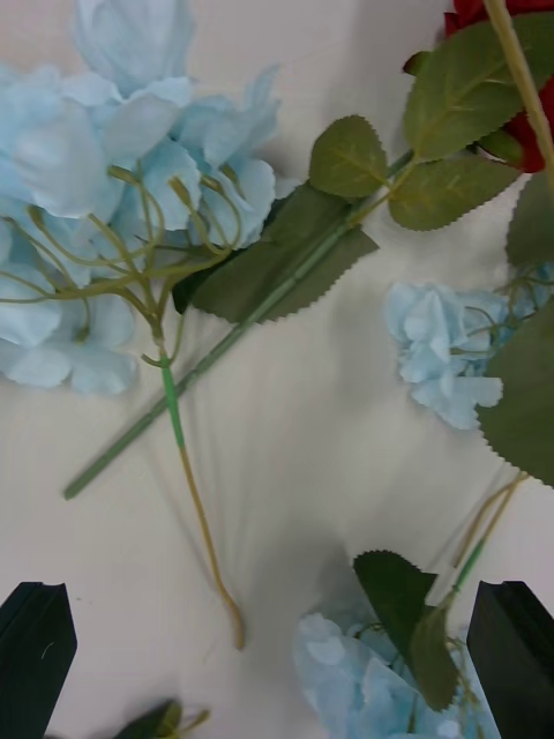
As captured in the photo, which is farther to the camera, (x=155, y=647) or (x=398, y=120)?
(x=155, y=647)

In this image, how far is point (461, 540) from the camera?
0.31 meters

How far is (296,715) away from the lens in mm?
312

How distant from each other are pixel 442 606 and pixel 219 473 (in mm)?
130

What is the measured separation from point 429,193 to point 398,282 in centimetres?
4.9

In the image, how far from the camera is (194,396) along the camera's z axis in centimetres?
24.0

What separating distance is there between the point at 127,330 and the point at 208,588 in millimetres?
161

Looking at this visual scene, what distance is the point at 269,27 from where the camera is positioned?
20.7 cm

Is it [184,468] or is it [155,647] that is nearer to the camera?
[184,468]

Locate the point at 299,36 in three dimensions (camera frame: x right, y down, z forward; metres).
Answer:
(0.012, -0.157, 0.211)

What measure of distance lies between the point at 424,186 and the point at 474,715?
342 mm

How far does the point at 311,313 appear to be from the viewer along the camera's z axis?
0.24m

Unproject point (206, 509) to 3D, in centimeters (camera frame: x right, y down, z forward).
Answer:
(-3.9, 8.0, 25.7)

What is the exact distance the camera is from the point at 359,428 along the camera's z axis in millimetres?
270

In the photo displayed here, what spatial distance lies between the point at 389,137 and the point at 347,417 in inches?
6.01

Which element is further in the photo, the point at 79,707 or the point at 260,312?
the point at 79,707

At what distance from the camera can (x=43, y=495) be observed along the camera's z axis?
0.23 meters

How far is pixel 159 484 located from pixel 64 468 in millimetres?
49

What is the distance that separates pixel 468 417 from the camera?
0.28m

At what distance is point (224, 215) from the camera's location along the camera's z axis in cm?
19.2

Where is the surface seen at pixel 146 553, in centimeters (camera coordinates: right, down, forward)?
(-7.2, 10.4, 25.4)
